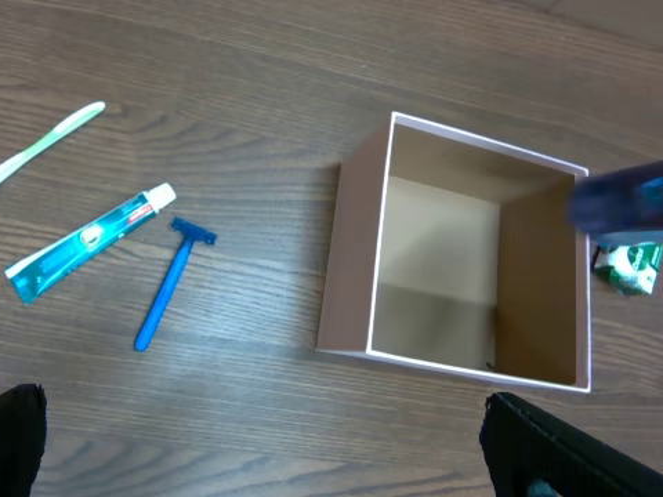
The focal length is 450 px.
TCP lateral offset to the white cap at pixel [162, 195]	left 8.8 centimetres
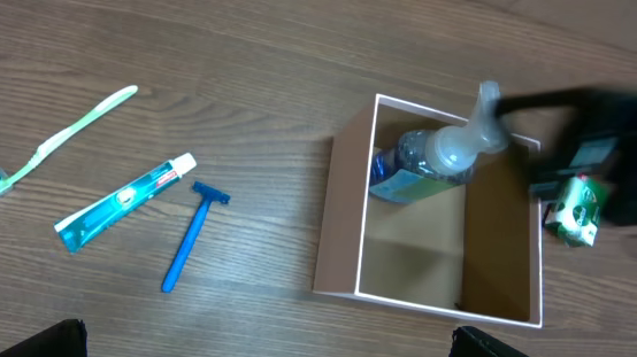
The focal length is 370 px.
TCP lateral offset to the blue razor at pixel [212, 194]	left 6.0 centimetres
